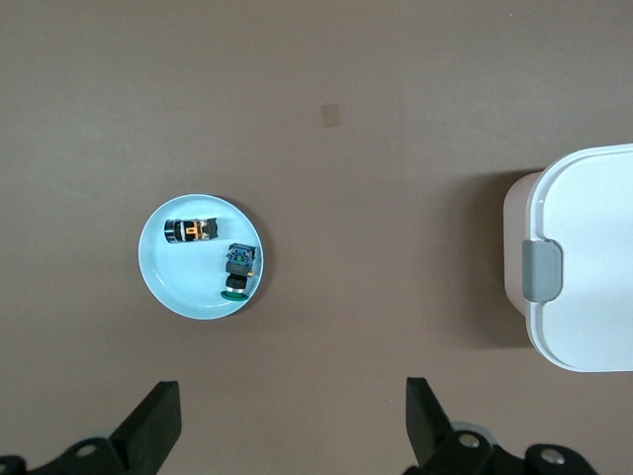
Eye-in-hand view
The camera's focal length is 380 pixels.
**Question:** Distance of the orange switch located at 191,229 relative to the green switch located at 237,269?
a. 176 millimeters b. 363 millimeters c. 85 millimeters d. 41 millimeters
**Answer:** c

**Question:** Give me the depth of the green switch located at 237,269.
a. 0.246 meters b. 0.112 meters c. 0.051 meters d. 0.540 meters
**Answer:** d

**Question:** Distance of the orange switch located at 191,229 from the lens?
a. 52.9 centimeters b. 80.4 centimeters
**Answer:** a

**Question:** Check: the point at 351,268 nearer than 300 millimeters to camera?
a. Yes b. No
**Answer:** b

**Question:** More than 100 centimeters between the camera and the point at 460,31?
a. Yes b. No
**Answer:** b

